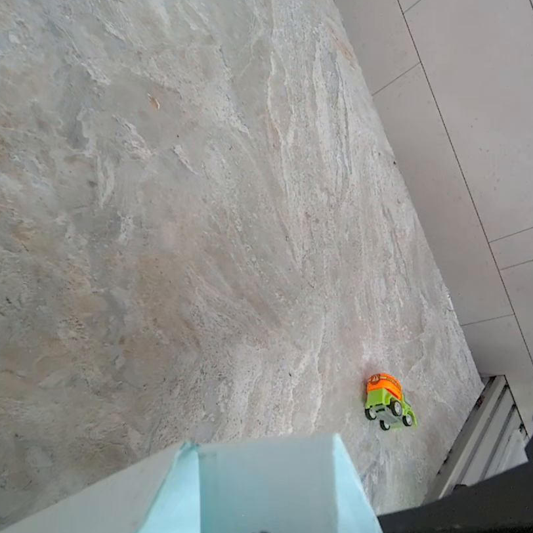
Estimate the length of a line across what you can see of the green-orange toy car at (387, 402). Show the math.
Real size ≈ 5.3 cm
Opposite edges: (383, 373), (392, 429)
Size in pixels = √((392 − 383)² + (429 − 373)²) = 57 px
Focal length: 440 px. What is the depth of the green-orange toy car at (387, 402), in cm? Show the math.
Depth = focal length × real size / size in pixels = 440 × 5.3 / 57 = 40.9 cm
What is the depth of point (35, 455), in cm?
22.4
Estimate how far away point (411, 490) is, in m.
0.43
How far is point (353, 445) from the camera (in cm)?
38.7
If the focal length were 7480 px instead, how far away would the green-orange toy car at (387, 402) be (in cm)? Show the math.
Depth = focal length × real size / size in pixels = 7480 × 5.3 / 57 = 695.5 cm
